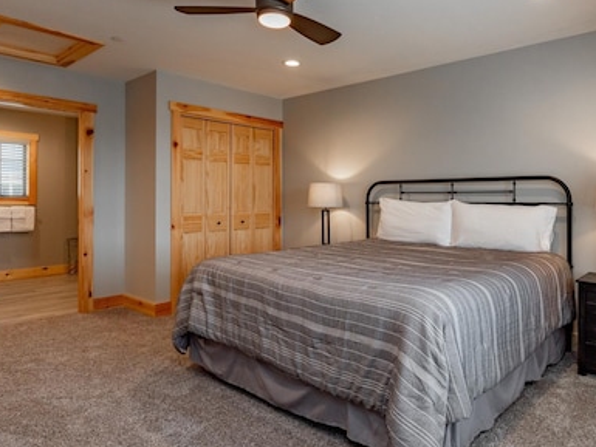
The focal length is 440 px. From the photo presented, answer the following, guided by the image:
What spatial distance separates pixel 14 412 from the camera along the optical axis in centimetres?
283

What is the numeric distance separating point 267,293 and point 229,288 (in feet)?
1.19

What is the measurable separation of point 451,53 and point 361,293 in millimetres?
2660

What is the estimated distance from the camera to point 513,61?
11.3ft

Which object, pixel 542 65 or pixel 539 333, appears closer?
pixel 539 333

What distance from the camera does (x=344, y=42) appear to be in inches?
141

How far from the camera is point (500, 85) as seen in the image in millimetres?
3543

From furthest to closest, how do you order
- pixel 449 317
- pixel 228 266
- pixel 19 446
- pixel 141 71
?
pixel 141 71, pixel 228 266, pixel 19 446, pixel 449 317

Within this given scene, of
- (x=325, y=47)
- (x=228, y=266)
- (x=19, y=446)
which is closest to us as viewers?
(x=19, y=446)

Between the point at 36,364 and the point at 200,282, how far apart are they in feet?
4.74

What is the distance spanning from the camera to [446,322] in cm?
182

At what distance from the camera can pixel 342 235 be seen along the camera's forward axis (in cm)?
515

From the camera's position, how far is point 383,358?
1931mm

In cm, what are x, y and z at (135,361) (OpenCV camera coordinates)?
(-114, 99, 355)

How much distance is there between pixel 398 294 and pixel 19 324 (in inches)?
163

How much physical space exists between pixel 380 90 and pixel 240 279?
9.36 ft

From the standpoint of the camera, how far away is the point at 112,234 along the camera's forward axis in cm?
529

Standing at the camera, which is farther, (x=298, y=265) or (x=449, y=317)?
(x=298, y=265)

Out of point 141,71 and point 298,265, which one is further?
point 141,71

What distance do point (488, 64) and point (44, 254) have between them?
6882 mm

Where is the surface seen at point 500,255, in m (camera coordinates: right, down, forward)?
(1.47, 0.24, 2.97)

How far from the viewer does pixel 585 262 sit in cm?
311

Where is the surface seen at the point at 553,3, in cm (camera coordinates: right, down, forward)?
(171, -147, 256)
